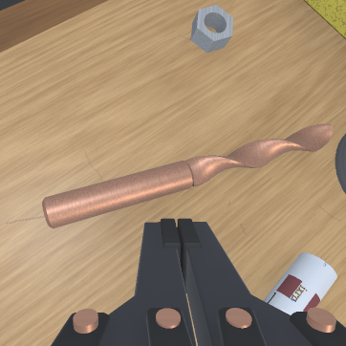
**I want to know how far the spot at pixel 50,97 is from the camera. Round it. Say it as you would aloud.**
eleven centimetres

**Is the spot at pixel 111,24 less than 20 centimetres out from the lens? True or false?**
true

**Please compare the battery at 302,285 and the nut at 215,22 and say which is nearer to the camera.**
the battery

**Depth comparison between the spot at pixel 144,213 and the spot at pixel 344,151: which is farther?**
the spot at pixel 344,151

**In this picture, how far from the camera is the spot at pixel 287,209? Round it. Say it as you would aloud.**
thirteen centimetres

